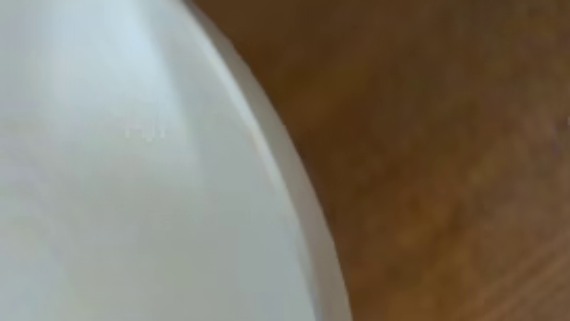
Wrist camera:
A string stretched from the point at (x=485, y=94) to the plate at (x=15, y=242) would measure 0.11 m.
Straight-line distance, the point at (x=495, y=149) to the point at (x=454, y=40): 0.03 m.
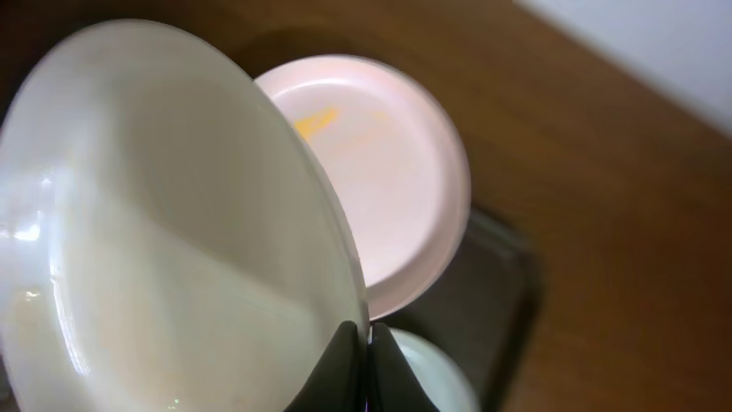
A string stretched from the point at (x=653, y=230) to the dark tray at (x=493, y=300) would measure 0.20 m.
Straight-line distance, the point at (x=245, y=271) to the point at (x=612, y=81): 0.42 m.
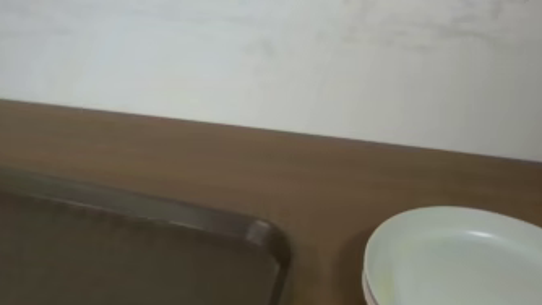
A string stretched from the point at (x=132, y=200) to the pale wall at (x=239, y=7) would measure 0.25 m.
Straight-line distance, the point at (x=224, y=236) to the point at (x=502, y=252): 0.22 m.
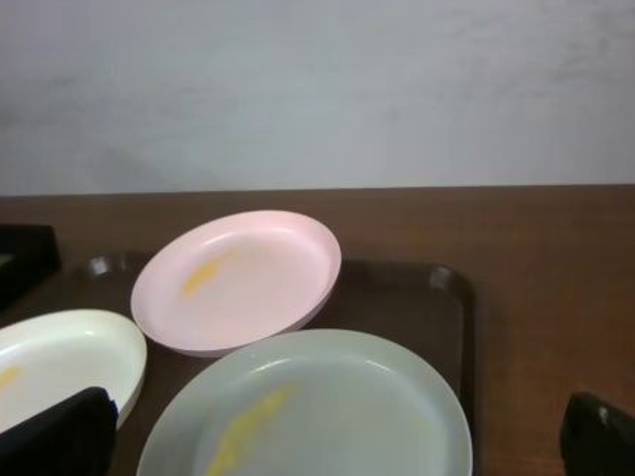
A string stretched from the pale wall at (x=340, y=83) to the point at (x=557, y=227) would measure 0.30 m.
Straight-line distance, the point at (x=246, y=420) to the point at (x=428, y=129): 0.41 m.
